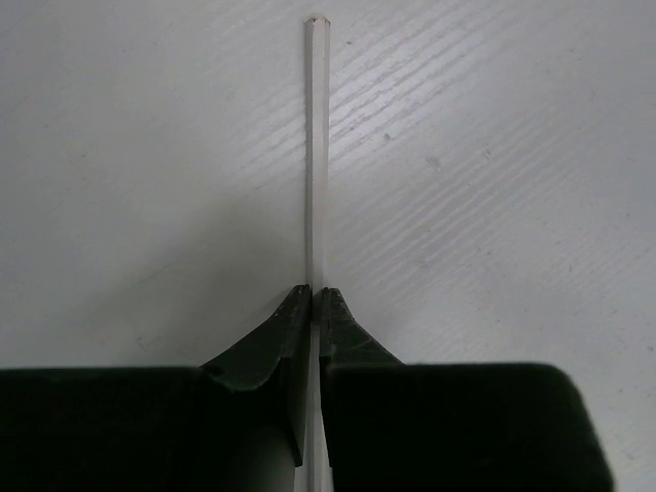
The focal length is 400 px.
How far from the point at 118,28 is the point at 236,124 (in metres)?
0.048

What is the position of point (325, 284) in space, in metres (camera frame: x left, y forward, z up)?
(0.002, 0.149, -0.012)

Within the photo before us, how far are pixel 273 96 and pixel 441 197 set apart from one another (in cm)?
7.0

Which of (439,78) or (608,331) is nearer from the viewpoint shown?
(439,78)

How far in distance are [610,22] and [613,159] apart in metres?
0.049

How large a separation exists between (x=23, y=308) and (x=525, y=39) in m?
0.203

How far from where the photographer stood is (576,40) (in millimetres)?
143

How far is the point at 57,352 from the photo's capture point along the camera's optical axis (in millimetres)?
144

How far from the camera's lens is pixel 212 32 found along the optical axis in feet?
0.434

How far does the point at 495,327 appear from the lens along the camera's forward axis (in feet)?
0.517

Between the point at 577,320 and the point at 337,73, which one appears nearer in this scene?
the point at 337,73

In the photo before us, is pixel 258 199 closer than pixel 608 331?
Yes

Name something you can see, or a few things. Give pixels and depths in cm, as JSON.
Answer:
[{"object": "thin silver chopstick", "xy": [320, 154], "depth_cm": 14.1}]

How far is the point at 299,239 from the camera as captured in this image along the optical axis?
145 mm

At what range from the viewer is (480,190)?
14.9 centimetres

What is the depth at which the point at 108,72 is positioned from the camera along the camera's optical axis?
131mm

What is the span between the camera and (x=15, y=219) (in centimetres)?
13.6

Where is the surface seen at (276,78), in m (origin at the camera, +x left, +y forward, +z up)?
(0.019, 0.136, 0.059)
